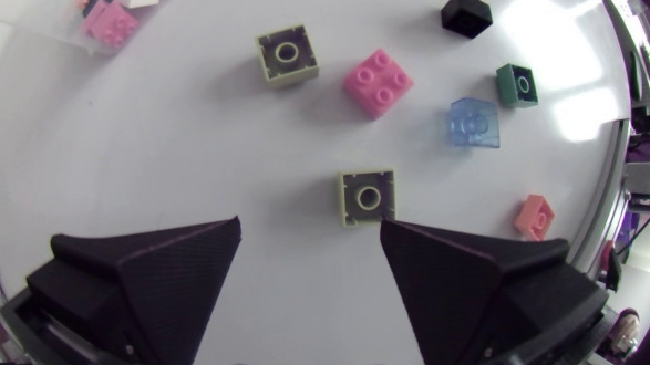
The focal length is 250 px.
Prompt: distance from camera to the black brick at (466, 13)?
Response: about 5.1 in

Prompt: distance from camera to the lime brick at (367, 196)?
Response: about 5.6 in

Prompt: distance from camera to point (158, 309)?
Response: about 2.1 in

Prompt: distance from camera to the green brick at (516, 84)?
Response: about 5.6 in

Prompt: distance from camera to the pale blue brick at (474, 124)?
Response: about 5.6 in

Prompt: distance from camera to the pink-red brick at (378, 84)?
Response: about 5.4 in

